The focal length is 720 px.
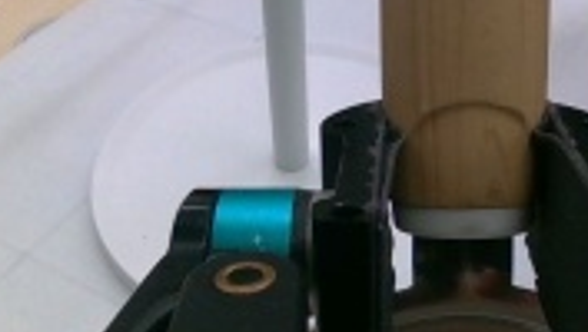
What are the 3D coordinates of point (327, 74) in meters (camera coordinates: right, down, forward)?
(0.022, -0.057, 0.447)

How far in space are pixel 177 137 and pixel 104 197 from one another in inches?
2.10

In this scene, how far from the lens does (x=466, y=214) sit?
0.099 metres

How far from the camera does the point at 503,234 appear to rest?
0.099m

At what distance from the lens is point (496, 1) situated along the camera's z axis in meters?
0.092

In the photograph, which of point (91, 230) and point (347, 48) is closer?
point (91, 230)

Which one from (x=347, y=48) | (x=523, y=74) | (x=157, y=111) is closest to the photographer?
(x=523, y=74)

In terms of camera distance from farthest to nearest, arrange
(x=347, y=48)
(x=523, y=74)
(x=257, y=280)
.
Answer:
(x=347, y=48) → (x=523, y=74) → (x=257, y=280)

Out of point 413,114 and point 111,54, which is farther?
point 111,54

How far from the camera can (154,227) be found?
14.60 inches

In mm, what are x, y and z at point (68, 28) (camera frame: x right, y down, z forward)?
(-151, -95, 511)

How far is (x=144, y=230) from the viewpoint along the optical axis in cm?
36.9

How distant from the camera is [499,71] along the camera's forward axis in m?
0.094

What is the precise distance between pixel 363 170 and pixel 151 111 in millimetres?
358

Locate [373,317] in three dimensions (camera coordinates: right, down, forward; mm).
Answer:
(9, 16, 77)

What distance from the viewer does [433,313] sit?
0.096m

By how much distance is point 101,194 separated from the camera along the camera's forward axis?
1.271 feet

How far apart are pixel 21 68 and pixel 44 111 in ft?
0.157

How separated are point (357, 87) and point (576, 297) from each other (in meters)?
0.360

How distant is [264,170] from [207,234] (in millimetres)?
309

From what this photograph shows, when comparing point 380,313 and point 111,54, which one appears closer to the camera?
point 380,313

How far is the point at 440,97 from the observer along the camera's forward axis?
0.313 ft

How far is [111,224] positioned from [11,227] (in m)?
0.056
